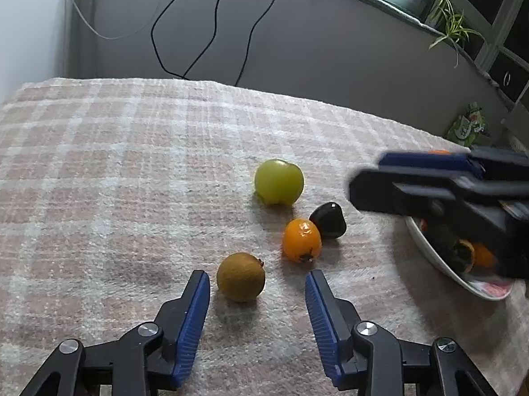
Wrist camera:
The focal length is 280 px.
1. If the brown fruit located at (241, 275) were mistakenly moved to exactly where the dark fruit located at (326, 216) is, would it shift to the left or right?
right
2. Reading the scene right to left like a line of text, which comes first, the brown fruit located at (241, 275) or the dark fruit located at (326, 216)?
the dark fruit
